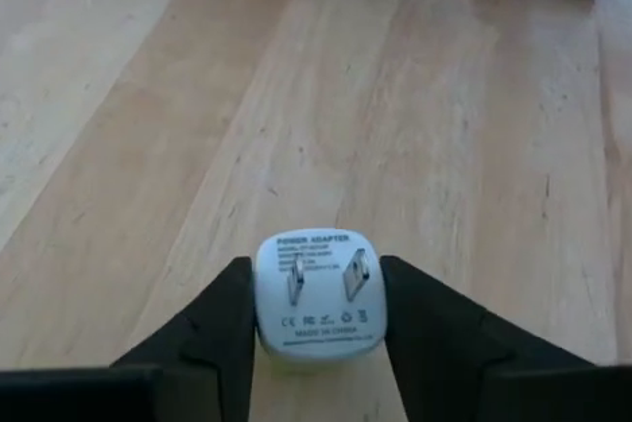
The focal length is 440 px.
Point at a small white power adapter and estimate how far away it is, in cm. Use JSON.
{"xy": [321, 291], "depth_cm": 9.5}
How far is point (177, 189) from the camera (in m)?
0.15
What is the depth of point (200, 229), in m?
0.14
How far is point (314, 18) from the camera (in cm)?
19.0
